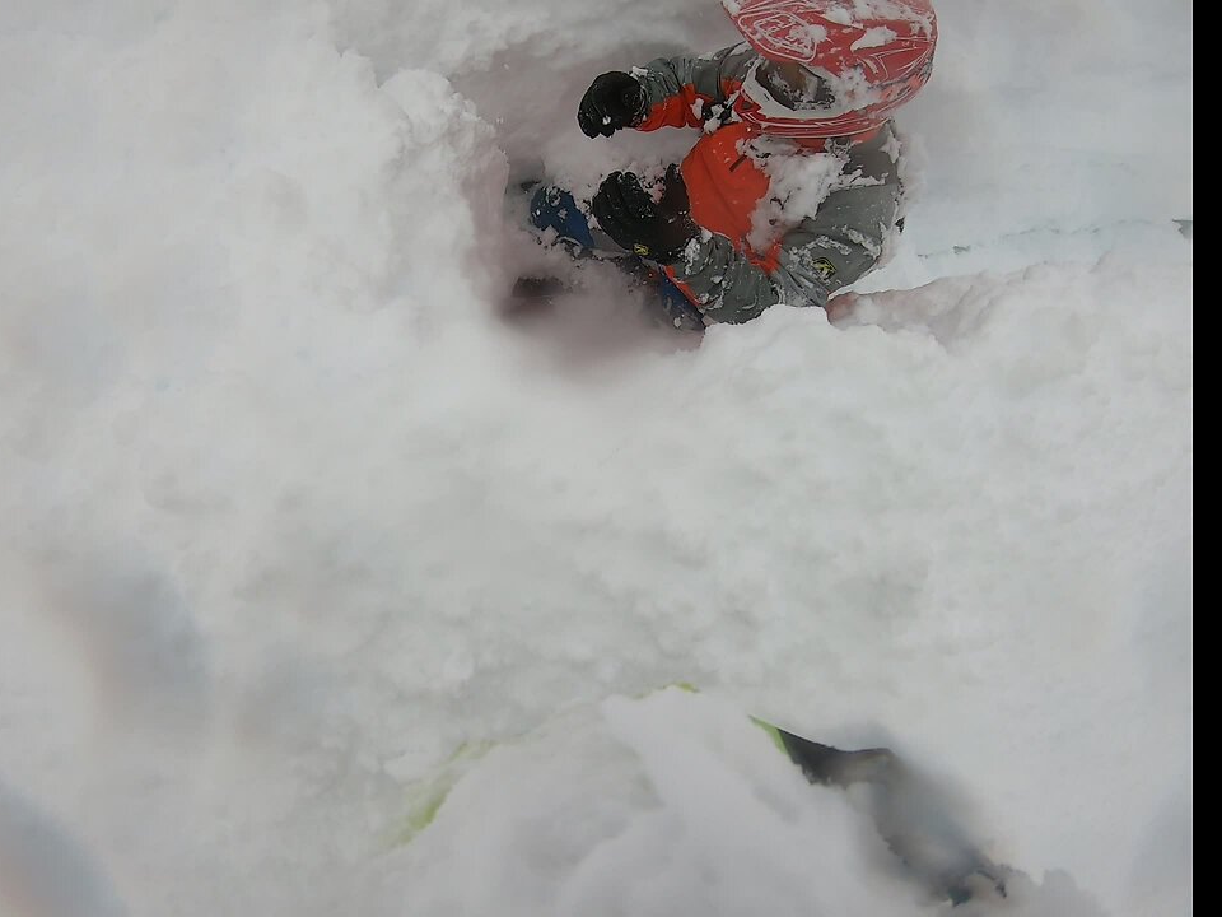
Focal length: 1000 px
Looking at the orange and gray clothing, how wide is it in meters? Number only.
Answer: 0.53
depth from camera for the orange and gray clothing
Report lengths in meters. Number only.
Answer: 1.86
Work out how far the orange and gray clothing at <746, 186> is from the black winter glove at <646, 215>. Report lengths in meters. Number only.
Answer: 0.19
